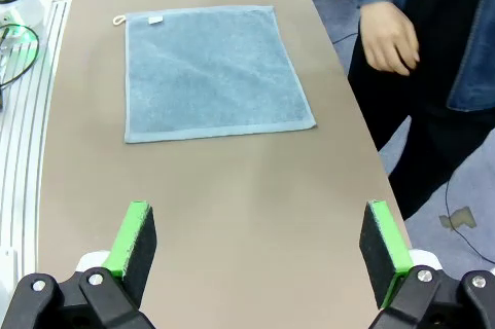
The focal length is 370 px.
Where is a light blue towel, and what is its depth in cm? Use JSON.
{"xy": [211, 73], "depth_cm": 72.7}
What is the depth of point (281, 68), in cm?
74.7
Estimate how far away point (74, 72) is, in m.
0.71
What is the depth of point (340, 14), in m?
2.27
